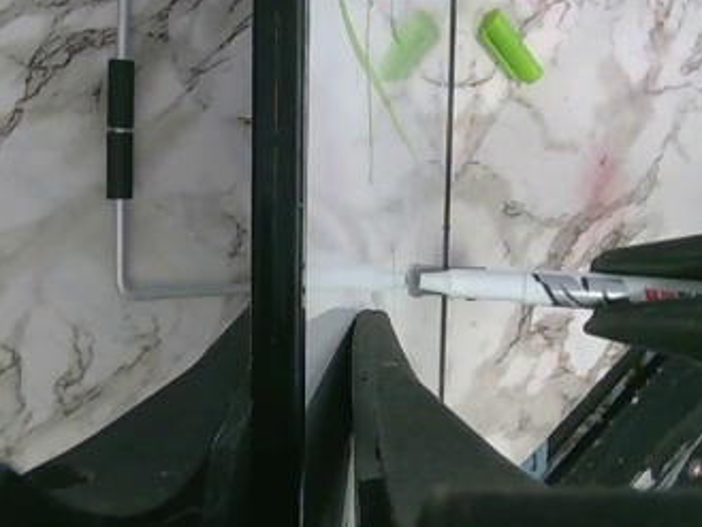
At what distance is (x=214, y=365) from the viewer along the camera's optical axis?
0.362ft

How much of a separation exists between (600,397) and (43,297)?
319 millimetres

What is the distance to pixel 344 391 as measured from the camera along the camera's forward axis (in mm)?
124

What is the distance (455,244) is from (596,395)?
14.2cm

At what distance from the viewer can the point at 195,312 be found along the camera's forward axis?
1.154 feet

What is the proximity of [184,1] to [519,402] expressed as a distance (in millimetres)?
269

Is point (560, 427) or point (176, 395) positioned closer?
point (176, 395)

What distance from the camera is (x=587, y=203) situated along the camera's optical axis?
0.460 meters

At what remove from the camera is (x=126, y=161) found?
0.325m

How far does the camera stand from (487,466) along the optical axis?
0.081 metres

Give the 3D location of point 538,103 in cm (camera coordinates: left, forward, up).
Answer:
(-9.8, 43.2, 8.3)

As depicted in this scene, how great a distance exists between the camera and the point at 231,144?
1.147 feet

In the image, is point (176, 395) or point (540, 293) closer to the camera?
point (176, 395)

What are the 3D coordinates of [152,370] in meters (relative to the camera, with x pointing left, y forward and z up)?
(0.082, 0.346, -0.044)

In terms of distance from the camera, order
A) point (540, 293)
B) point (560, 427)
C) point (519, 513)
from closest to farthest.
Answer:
point (519, 513) < point (540, 293) < point (560, 427)

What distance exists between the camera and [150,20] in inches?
12.77

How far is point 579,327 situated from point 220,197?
8.92 inches

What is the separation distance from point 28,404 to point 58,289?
0.046 meters

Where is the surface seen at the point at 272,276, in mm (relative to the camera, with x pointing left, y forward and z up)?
(9, 94, -1)

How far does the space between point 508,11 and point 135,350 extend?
24.4 centimetres

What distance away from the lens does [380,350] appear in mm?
118

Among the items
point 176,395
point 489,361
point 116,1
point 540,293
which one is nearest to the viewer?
point 176,395
